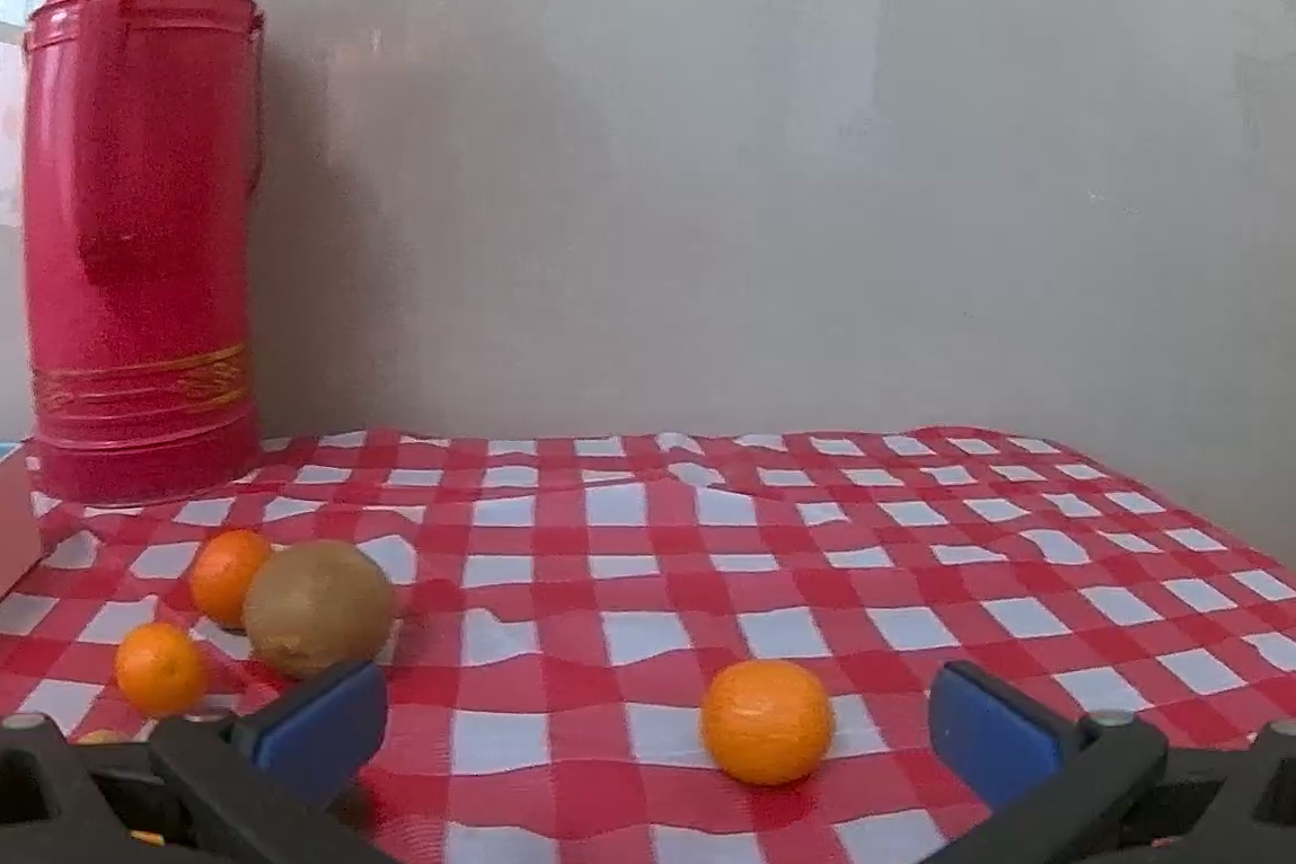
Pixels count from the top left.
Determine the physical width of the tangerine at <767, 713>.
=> 3.7 cm
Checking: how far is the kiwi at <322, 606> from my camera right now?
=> 25.5 cm
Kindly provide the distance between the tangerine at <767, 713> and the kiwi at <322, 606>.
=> 14.4 cm
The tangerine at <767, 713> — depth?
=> 22.3 cm
